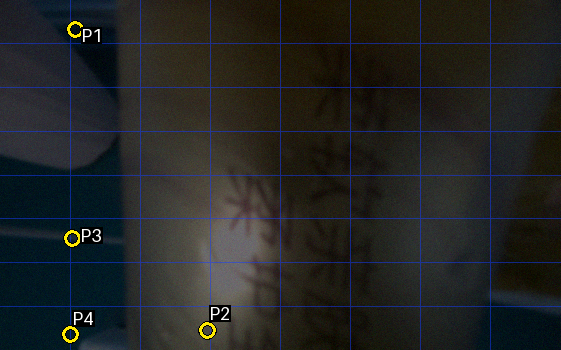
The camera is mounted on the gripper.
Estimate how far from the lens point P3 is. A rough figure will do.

Approx. 30 cm

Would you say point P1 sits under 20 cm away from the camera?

No

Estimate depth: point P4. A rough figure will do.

Approx. 27 cm

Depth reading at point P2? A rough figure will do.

Approx. 6 cm

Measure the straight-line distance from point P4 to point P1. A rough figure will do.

Approx. 48 cm

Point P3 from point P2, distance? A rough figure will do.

Approx. 38 cm

